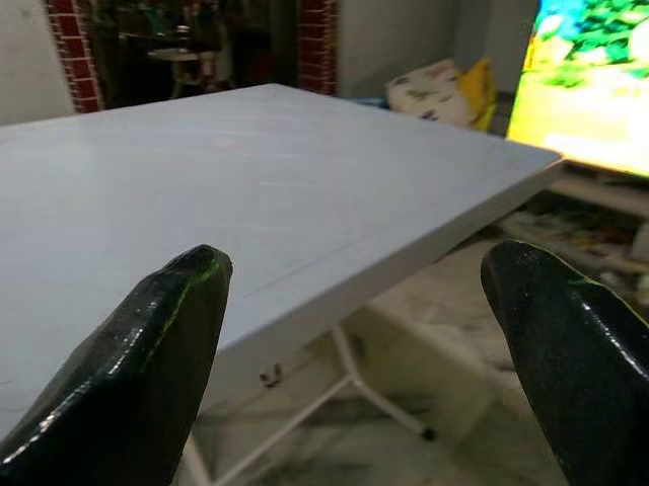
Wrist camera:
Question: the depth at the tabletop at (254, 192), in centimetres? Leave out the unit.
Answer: 46.9

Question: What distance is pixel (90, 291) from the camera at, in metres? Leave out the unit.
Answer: 0.300

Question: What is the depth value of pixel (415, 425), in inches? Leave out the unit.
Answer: 37.4

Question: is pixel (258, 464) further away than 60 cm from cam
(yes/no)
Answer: Yes

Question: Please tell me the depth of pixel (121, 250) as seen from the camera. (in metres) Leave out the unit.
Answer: 0.354

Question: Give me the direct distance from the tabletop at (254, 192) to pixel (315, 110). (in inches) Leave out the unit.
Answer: 18.3

